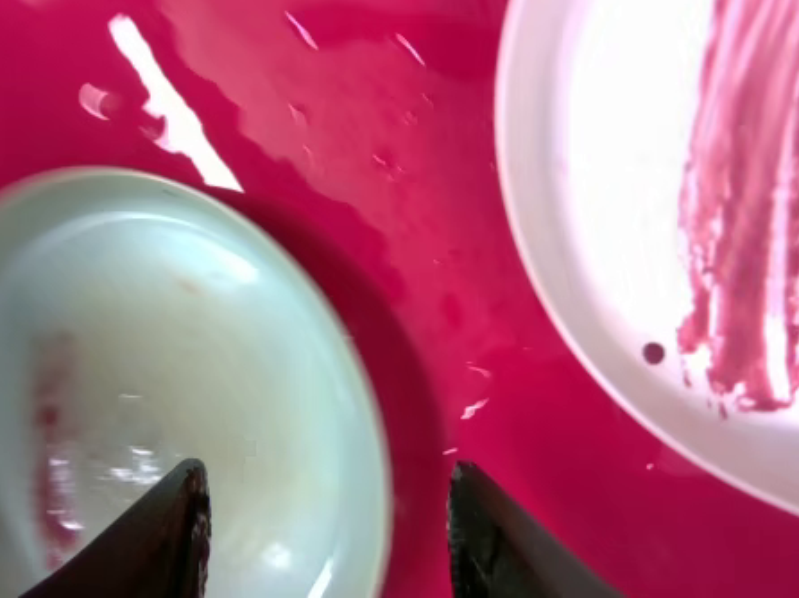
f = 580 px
Determine whether the white plate seen at (101, 258) is within 70mm of the end-effector fingertips. (yes/no)

no

